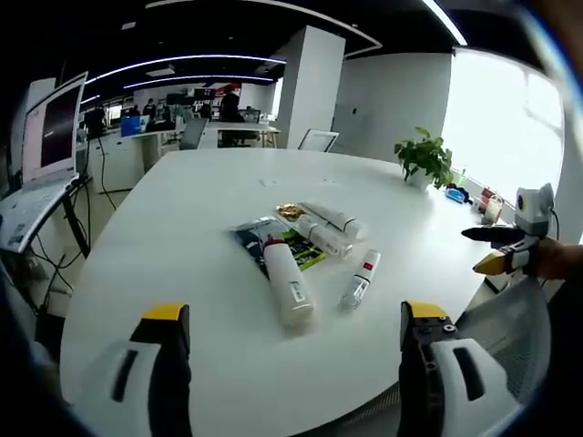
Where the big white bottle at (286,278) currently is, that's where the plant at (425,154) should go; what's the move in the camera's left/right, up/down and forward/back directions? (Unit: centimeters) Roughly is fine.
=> left by 70, down by 41 and back by 57
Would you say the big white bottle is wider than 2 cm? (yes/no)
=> yes
